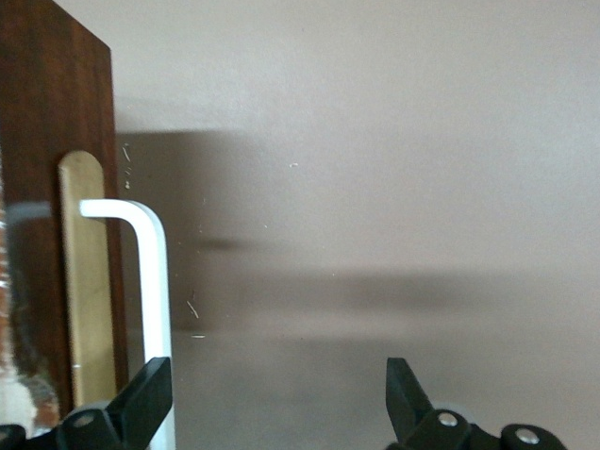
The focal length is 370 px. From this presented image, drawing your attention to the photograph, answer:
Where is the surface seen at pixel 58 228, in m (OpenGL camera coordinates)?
(-0.109, -0.002, -0.164)

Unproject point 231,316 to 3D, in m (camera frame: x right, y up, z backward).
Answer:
(-0.058, -0.078, -0.312)

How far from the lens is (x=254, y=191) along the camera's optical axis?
303 mm

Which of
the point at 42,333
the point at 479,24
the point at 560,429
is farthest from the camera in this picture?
the point at 560,429

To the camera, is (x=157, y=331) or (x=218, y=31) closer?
(x=157, y=331)

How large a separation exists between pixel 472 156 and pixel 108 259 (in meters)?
0.270

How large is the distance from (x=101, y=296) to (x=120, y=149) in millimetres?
166

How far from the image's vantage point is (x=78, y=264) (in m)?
0.169

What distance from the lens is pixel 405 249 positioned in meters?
0.301

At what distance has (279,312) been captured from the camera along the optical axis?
31.0cm

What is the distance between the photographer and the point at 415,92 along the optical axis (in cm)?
29.1

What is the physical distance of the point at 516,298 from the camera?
0.983 ft

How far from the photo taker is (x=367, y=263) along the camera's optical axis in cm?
30.3

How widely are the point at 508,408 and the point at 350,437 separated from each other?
137 mm

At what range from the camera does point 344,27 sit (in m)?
0.290

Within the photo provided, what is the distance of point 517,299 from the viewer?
30.0 centimetres

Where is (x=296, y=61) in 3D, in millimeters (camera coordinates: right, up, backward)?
(-3, 131, -294)

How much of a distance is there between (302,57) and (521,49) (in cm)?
17.2

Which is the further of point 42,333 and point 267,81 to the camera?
point 267,81

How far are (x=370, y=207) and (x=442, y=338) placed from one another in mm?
127

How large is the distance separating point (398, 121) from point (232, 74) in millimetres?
140

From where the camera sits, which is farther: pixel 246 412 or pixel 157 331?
pixel 246 412

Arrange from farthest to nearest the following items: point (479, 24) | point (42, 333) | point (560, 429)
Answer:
point (560, 429)
point (479, 24)
point (42, 333)
